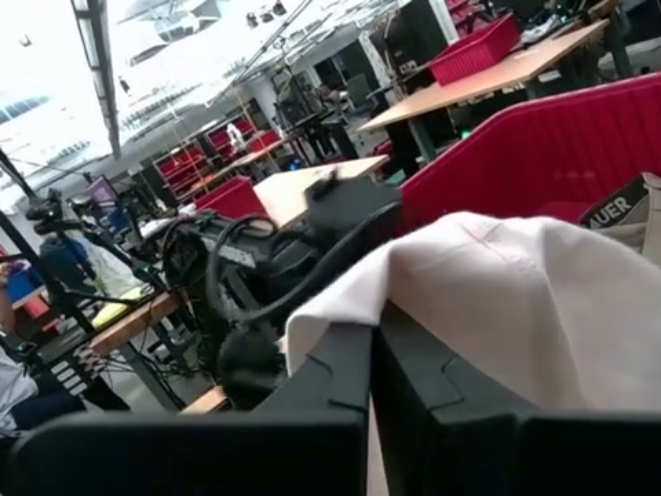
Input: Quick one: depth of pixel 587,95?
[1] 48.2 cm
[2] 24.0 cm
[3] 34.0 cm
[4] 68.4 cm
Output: 4
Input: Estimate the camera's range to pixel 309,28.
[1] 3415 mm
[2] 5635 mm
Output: 2
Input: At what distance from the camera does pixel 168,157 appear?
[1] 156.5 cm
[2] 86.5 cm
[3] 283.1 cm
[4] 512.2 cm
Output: 4
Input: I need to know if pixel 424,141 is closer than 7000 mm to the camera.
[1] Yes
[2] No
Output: 1
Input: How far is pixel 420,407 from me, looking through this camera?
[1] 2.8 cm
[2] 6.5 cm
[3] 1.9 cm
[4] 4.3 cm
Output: 2
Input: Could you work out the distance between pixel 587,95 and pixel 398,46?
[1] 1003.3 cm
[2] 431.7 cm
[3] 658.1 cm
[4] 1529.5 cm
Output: 2
